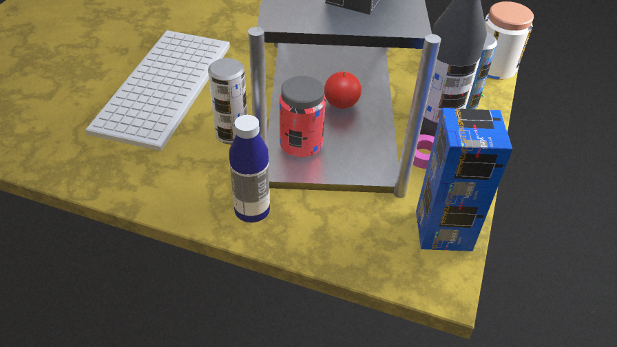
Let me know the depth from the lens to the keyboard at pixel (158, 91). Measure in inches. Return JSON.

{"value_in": 38.9}

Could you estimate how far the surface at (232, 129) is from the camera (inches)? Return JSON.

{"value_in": 35.4}

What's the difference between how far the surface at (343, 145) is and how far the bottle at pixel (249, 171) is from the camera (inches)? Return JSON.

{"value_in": 6.6}

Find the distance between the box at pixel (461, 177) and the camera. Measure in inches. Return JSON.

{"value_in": 27.2}

